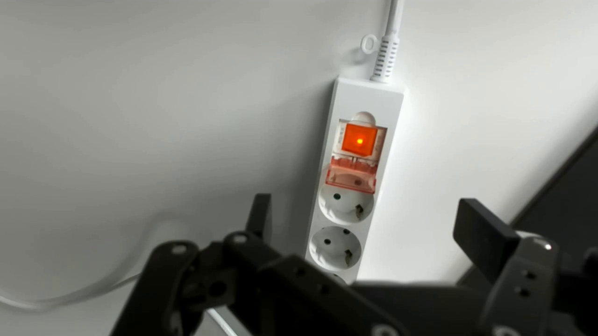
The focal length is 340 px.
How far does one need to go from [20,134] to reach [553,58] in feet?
1.459

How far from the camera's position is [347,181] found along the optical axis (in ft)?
0.811

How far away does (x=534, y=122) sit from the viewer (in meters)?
0.242

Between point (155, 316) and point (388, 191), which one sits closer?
point (155, 316)

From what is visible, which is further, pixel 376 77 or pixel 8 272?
pixel 8 272

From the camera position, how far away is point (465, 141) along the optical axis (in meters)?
0.255

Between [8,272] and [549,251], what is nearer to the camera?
[549,251]

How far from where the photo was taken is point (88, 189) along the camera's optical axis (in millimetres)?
333

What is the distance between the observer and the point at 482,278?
0.947 feet

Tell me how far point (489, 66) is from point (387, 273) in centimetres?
18.5

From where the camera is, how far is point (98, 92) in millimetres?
295

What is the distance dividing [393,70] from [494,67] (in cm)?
6.7

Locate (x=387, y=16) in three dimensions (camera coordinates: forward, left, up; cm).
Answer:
(23.5, -5.9, 10.5)

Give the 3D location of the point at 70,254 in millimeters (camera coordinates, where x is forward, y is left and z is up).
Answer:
(367, 246, -91)

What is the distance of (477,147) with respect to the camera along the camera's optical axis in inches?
10.04

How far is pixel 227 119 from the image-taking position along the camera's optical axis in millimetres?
283

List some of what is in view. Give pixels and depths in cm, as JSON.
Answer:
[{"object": "main adapter switch", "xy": [359, 140], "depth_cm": 23.6}, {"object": "long white power strip", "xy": [362, 95], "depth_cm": 22.0}]

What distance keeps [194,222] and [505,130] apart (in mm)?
270
